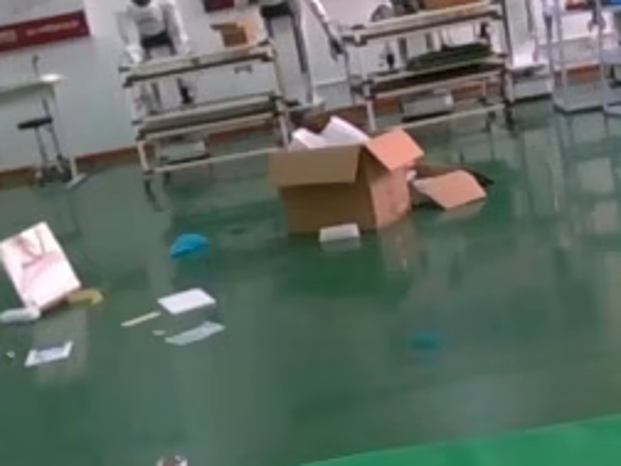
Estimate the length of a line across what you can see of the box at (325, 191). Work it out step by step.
True span ≈ 59.0 cm
Edge pixels: (281, 200), (406, 175)
Span in the image = √((406 - 281)² + (200 - 175)²) = 127 px
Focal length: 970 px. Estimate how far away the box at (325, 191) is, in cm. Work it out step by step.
Depth = focal length · true span / span in the image = 970 · 59.0 / 127 = 450.6 cm
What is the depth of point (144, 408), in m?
3.12
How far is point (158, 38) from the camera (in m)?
6.44
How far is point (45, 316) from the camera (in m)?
4.18
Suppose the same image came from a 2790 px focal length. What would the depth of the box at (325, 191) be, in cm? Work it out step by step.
Depth = focal length · true span / span in the image = 2790 · 59.0 / 127 = 1296.1 cm
